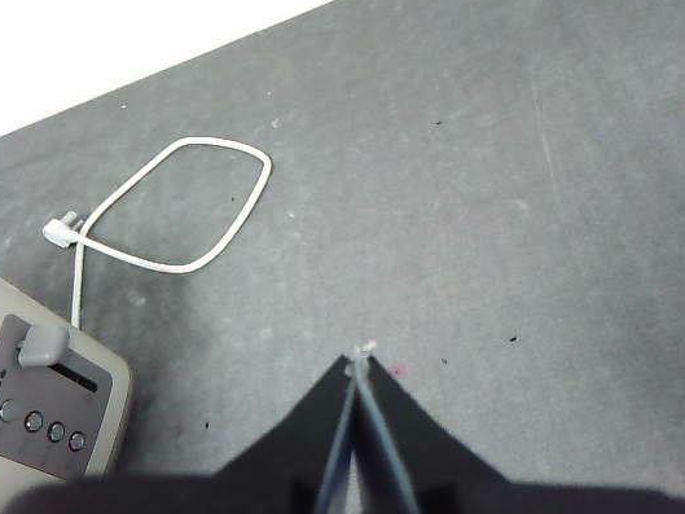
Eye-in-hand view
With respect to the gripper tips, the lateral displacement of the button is 21.4 cm left.
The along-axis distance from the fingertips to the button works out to 19.9 cm.
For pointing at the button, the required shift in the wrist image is down.
